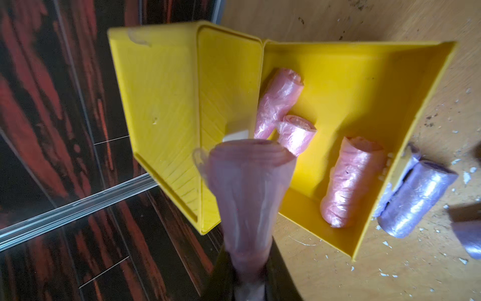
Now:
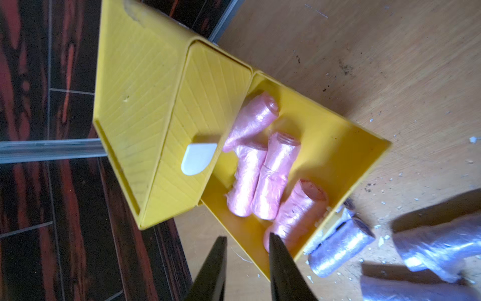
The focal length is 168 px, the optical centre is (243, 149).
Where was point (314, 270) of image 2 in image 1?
[390, 232]
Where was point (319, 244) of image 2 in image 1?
[387, 202]
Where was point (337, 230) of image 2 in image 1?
[404, 181]
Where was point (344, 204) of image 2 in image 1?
[405, 149]
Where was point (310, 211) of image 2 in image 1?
[368, 166]
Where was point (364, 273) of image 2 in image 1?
[455, 219]
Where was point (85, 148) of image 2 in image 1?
[134, 186]
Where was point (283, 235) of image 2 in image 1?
[342, 201]
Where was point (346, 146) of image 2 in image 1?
[389, 81]
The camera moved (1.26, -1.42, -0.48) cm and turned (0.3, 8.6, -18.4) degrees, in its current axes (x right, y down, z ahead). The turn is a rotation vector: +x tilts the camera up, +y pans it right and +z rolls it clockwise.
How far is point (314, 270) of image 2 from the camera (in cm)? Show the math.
In image 1: (390, 232)
Lens distortion: small, but non-square pixels can throw off triangulation
Depth by eye ≈ 26.0 cm
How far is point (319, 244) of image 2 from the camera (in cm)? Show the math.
In image 1: (387, 202)
Lens distortion: small, but non-square pixels can throw off triangulation
Depth by eye ≈ 26.4 cm
